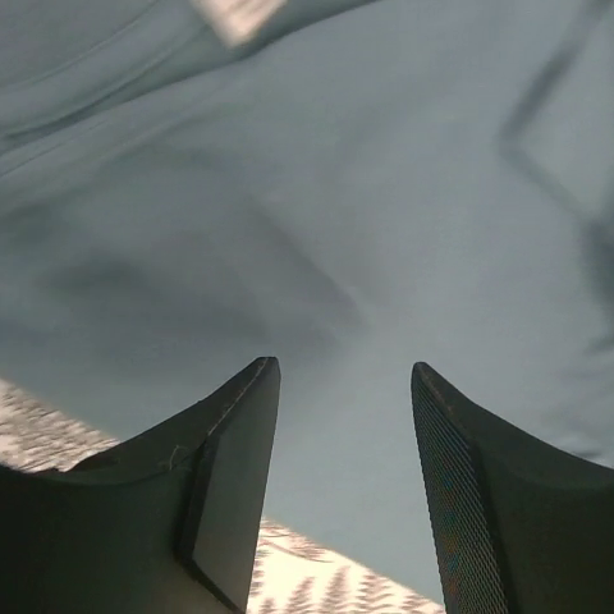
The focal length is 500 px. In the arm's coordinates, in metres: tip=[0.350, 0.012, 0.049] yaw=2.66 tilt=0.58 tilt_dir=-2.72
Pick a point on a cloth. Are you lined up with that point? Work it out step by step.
Cloth: at (371, 191)
Going straight down, the gripper lands at: (306, 325)
Gap right in the image ~ 0.023 m
Gap up in the image ~ 0.046 m
Image right, in the arm's axes = (cos(yaw), sin(yaw)) = (cos(2.66), sin(2.66)) = (-0.886, 0.463)
Image up, in the arm's axes = (-sin(yaw), cos(yaw)) = (-0.463, -0.886)
Move = gap right * image right + gap up * image up = 0.023 * (-0.886, 0.463) + 0.046 * (-0.463, -0.886) = (-0.042, -0.030) m
New position = tip + move = (0.350, 0.012) + (-0.042, -0.030) = (0.308, -0.018) m
Length of the move = sqrt((-0.042)**2 + (-0.030)**2) = 0.052 m
Lined up (within 0.02 m)? 0.052 >= 0.02, so no
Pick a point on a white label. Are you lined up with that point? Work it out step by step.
White label: at (237, 19)
Going straight down, the gripper lands at: (306, 325)
Gap right in the image ~ -0.016 m
Gap up in the image ~ 0.094 m
Image right, in the arm's axes = (cos(yaw), sin(yaw)) = (cos(2.66), sin(2.66)) = (-0.886, 0.463)
Image up, in the arm's axes = (-sin(yaw), cos(yaw)) = (-0.463, -0.886)
Move = gap right * image right + gap up * image up = -0.016 * (-0.886, 0.463) + 0.094 * (-0.463, -0.886) = (-0.029, -0.091) m
New position = tip + move = (0.350, 0.012) + (-0.029, -0.091) = (0.321, -0.079) m
Length of the move = sqrt((-0.029)**2 + (-0.091)**2) = 0.096 m
Lined up (within 0.02 m)? 0.096 >= 0.02, so no
